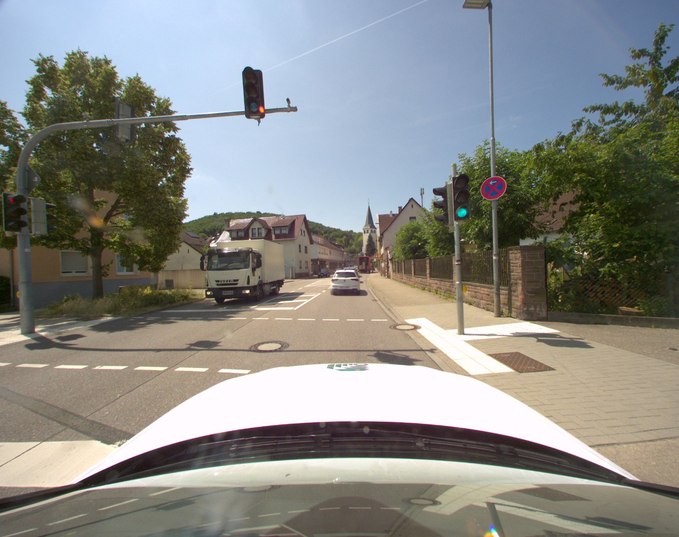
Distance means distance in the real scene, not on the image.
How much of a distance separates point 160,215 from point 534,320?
1356cm

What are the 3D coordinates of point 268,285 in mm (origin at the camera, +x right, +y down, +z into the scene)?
(-4081, 1009, 13650)

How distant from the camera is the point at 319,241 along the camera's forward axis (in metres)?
62.7

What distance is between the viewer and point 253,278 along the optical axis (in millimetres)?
11793

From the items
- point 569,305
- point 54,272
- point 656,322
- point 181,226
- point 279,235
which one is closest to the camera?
point 656,322

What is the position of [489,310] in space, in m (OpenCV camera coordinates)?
(4.31, 1.27, 7.51)

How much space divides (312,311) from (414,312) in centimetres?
349

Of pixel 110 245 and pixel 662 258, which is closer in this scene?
pixel 662 258

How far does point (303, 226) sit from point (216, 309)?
39.9 metres

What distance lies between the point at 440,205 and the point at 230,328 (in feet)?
19.6

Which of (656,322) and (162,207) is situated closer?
(656,322)

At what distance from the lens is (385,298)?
1178cm

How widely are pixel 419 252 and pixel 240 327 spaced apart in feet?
55.1

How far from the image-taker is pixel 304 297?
13233 mm

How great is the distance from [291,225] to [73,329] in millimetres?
40715

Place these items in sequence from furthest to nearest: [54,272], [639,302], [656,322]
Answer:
[54,272]
[639,302]
[656,322]

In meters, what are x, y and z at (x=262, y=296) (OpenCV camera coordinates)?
(-4.17, 1.49, 12.91)

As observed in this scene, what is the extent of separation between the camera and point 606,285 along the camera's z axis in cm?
645

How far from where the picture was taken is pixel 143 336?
19.6 ft

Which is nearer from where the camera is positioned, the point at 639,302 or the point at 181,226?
the point at 639,302

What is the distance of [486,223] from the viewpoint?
790 cm

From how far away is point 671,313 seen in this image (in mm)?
5779

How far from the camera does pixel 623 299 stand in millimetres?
6304
